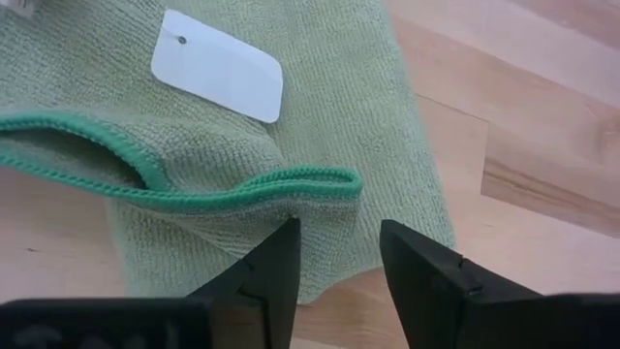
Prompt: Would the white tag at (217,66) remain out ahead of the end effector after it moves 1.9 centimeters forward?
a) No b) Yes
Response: b) Yes

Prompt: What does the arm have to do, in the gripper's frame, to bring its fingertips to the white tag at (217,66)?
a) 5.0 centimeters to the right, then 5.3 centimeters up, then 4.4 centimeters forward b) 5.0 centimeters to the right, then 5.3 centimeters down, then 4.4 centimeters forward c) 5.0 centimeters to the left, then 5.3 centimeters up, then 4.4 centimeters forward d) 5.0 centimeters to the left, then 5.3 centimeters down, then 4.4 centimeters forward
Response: c) 5.0 centimeters to the left, then 5.3 centimeters up, then 4.4 centimeters forward

